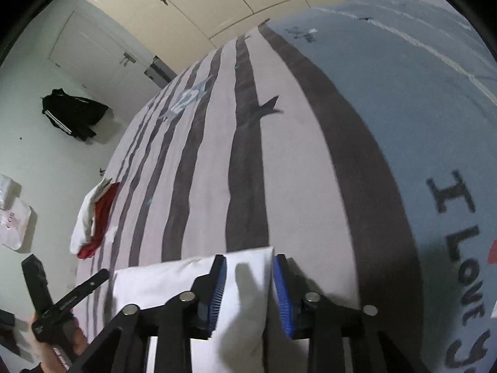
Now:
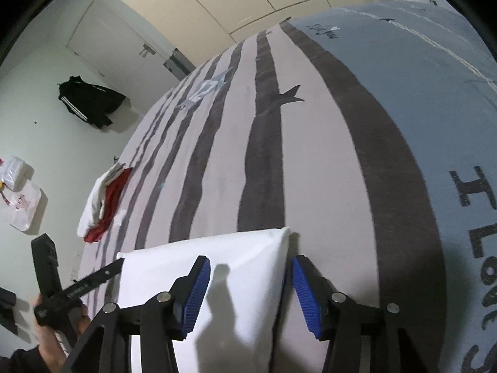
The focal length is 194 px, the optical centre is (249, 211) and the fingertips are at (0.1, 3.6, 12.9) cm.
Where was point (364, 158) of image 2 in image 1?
[342, 171]
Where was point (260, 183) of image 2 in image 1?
[244, 200]
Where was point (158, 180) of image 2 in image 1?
[146, 195]
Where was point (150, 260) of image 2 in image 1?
[145, 276]
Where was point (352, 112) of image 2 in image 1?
[330, 123]
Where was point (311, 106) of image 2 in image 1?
[290, 118]
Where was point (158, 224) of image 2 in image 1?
[149, 241]
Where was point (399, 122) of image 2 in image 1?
[376, 133]
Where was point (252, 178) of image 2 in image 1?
[236, 195]
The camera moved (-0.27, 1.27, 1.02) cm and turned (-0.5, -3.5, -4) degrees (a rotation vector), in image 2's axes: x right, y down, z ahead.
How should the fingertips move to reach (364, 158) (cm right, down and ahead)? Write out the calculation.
In image 1: (342, 171)
Lens distortion: too large to triangulate
Depth ≈ 12.2 cm
Right of the camera ≈ 8.5 cm
Down from the camera ≈ -4.0 cm
From the fingertips = (right, down, depth) - fingertips = (8.5, -4.0, 12.2) - (0.1, 3.6, 12.9) = (8.4, -7.6, -0.7) cm
Between the fingers? no
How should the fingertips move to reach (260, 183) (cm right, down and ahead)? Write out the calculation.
In image 1: (244, 200)
Lens distortion: small
Corrected for the turn = (244, 200) rotated by (0.5, 3.5, 4) degrees = (257, 198)
Parallax in y = 198 - 183 = 15 px
Pixels from centre = 198 - 211 = -13 px
Depth = (focal length * move down - pixels from centre * move ahead) / parallax = (194 * 1.27 - (-13) * 1.02) / 15 = (246.38 - (-13.26)) / 15 = 259.64 / 15 = 17.3 cm
Right of the camera = (x - centre x) * depth / focal length = (260 - 249) * 17.3 / 194 = 1.0 cm
Down from the camera = (y - centre y) * depth / focal length = (183 - 211) * 17.3 / 194 = -2.5 cm
From the fingertips = (right, down, depth) - fingertips = (1.0, -2.5, 17.3) - (0.1, 3.6, 12.9) = (0.9, -6.1, 4.4) cm
Between the fingers? no
